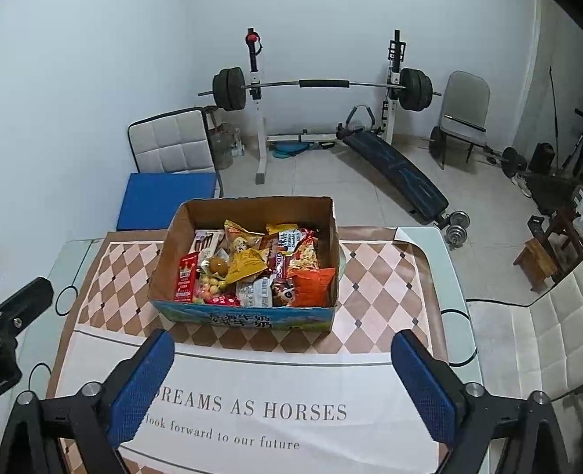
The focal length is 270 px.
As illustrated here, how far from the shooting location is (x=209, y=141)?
3.606 ft

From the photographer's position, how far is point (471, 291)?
1229 millimetres

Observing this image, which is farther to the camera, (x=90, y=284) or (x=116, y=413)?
(x=90, y=284)

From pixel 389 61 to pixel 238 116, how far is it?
1.236 m

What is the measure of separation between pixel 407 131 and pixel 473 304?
71.35 inches

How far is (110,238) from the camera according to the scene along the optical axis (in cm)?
67.5

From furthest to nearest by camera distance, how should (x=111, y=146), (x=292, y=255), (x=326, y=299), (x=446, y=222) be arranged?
(x=446, y=222) > (x=111, y=146) > (x=292, y=255) > (x=326, y=299)

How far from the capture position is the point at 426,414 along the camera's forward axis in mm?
73

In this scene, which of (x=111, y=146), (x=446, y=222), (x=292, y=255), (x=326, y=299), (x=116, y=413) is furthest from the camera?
(x=446, y=222)

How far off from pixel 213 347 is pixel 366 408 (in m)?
0.297

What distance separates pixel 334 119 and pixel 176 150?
136.2cm

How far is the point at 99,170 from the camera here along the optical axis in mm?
845

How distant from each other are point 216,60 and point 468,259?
84.14 inches

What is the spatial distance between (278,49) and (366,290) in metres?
1.815

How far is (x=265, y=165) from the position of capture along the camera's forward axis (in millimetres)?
1998

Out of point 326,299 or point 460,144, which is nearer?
point 326,299

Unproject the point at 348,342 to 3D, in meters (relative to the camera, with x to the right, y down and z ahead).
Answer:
(0.106, 0.190, 0.465)

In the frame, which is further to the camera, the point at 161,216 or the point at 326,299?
the point at 161,216

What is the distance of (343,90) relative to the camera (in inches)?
71.91

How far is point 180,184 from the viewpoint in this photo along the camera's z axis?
42.98 inches

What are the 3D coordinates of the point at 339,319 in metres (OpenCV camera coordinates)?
(0.091, 0.154, 0.497)

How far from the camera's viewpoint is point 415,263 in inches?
22.34

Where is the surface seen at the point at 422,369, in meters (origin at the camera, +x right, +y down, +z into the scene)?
(0.047, 0.046, 0.082)
